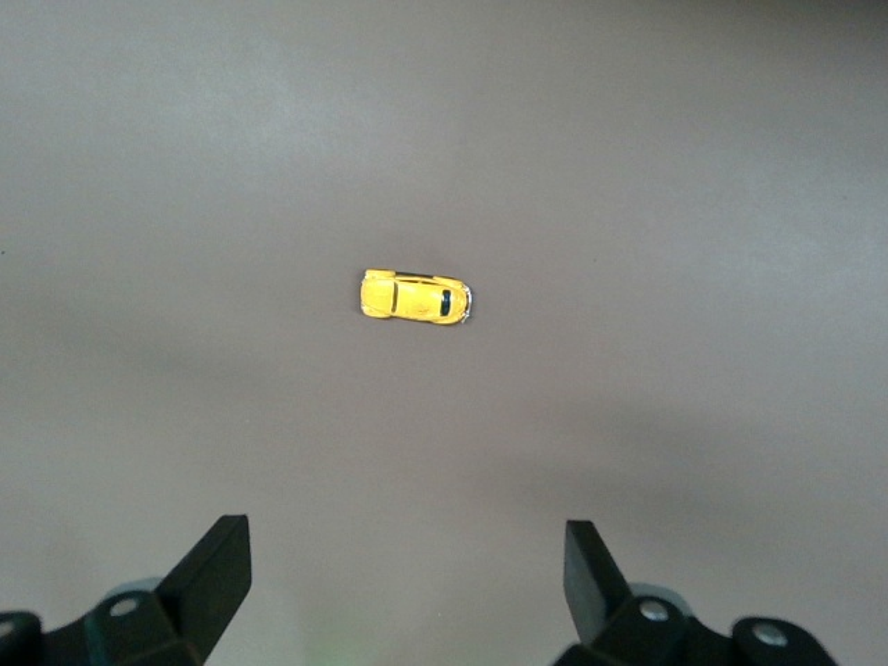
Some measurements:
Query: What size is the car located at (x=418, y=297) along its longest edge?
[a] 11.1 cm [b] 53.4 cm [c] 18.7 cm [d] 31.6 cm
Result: [a] 11.1 cm
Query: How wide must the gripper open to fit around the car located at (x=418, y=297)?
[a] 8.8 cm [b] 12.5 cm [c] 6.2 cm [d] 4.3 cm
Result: [d] 4.3 cm
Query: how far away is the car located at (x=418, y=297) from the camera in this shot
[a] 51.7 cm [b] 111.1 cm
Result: [a] 51.7 cm
